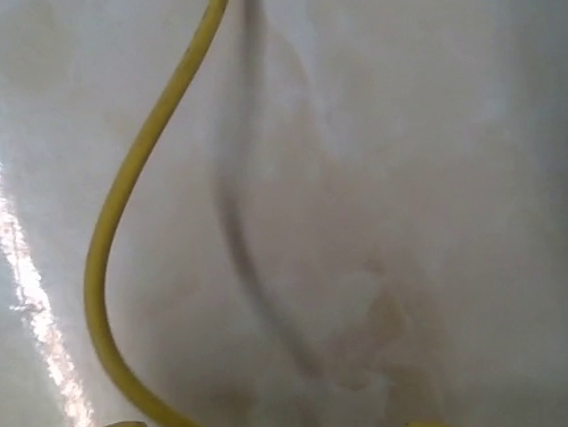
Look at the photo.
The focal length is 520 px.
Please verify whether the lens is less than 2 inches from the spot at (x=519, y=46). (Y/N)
N.
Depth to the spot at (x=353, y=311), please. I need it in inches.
It's about 4.1 inches away.
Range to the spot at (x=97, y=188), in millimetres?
It's 102 millimetres away.
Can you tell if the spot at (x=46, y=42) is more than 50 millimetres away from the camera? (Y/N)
Y.
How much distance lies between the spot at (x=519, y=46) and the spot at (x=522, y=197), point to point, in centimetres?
I get 2.8 centimetres.
